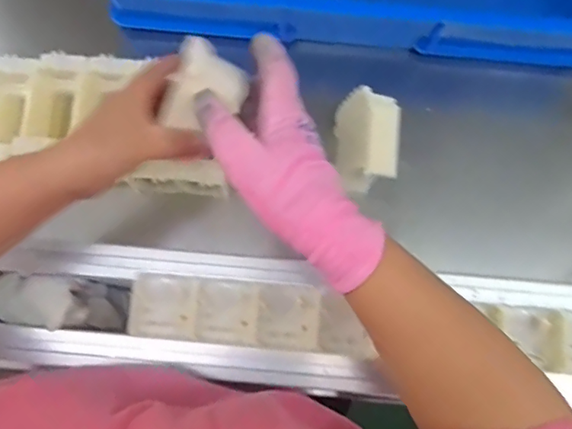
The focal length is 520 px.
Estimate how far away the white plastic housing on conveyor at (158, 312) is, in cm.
43.2
